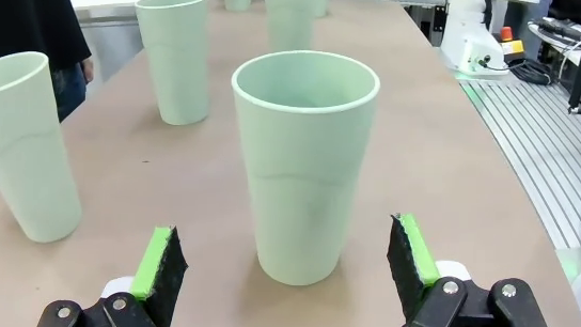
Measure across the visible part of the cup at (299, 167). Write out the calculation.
Physical size ≈ 7.2 cm
Endpoints: (246, 175), (364, 158)
Apparent size = sqrt((364 - 246)^2 + (175 - 158)^2) = 119 px
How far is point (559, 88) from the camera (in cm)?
88.0
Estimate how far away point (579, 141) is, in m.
0.65
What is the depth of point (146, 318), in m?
0.08
